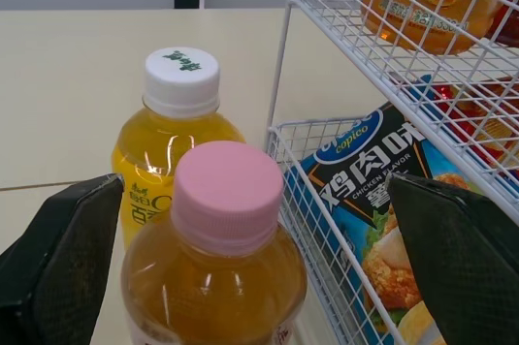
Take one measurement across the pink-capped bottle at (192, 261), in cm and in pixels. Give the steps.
Actual span ≈ 5.9 cm
Edges: (123, 261), (303, 261)
Span in the image = 303 - 123 = 180 px
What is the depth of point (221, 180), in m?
0.099
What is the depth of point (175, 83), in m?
0.140
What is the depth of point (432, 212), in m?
0.082
